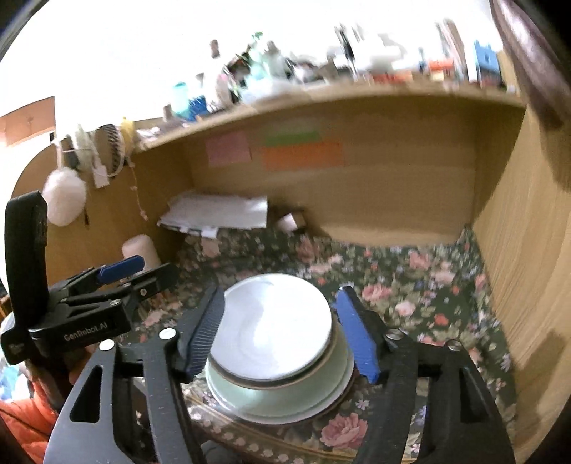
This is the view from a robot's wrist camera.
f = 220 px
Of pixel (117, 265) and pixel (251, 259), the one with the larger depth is pixel (251, 259).
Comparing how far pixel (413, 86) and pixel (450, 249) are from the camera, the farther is pixel (450, 249).
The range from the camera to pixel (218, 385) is 9 inches.
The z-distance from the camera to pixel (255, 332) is 11 inches.
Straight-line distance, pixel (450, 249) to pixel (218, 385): 22 inches.
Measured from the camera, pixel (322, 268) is 19 inches away.
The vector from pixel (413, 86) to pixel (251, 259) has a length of 19 inches.
